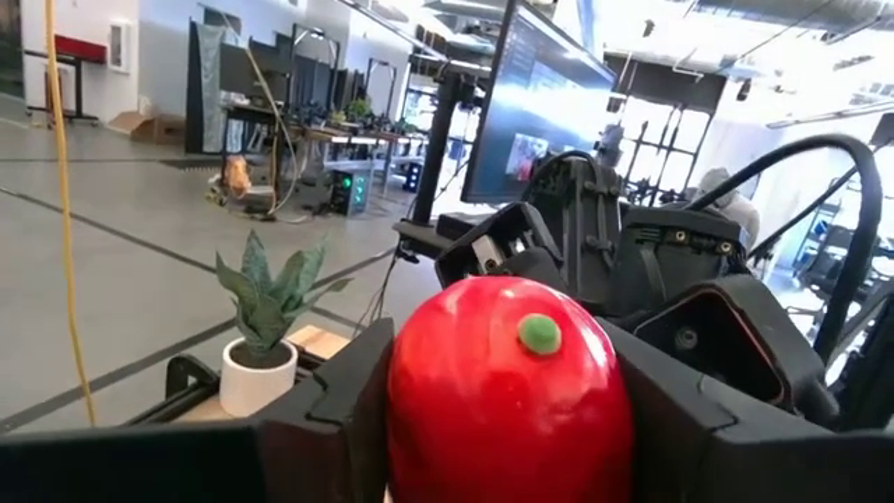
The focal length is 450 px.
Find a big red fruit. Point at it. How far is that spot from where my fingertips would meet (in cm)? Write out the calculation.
Where the fingertips would meet: at (492, 335), depth ≈ 11.0 cm
Big red fruit: at (510, 426), depth ≈ 7.4 cm
Forward = object depth − fingertip depth = 7.4 − 11.0 = -3.6 cm
Right of the fingertips ≈ 0.0 cm
Down from the fingertips ≈ 0.9 cm
Straight-line distance = √(forward² + right² + down²) = √((-3.6)² + 0.0² + 0.9²) = 3.7 cm
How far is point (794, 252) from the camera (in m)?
4.894
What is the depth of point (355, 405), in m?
0.070
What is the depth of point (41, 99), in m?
5.062
